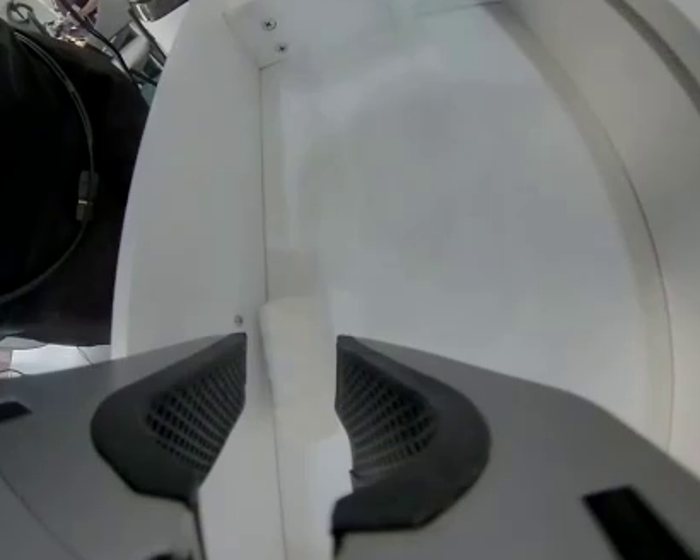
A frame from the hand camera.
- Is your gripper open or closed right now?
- It's open
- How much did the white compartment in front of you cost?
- I can't tell its price from a photo.
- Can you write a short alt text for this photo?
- Two gripper fingers with black textured pads reach into a white, drawer-like compartment.
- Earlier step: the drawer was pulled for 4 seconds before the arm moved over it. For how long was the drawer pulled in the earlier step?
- It was pulled for 4 seconds.
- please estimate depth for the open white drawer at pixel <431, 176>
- About 174 millimeters from the camera.
